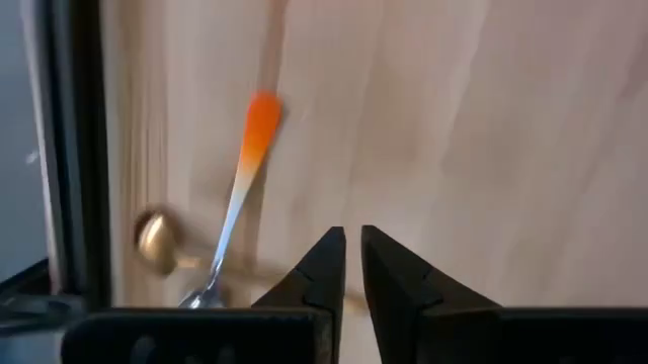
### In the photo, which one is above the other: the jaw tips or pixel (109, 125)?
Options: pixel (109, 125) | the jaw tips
pixel (109, 125)

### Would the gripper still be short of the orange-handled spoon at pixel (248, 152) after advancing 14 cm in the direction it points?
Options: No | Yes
No

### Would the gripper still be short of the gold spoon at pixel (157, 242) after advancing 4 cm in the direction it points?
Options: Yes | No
Yes

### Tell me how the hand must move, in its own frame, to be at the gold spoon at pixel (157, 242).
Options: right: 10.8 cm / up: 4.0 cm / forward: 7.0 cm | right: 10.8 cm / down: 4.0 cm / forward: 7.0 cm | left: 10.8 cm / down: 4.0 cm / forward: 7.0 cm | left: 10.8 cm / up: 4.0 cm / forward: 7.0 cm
left: 10.8 cm / down: 4.0 cm / forward: 7.0 cm

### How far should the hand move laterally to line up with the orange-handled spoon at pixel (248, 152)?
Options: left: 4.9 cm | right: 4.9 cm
left: 4.9 cm

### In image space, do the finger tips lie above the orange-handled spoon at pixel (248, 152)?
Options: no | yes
no

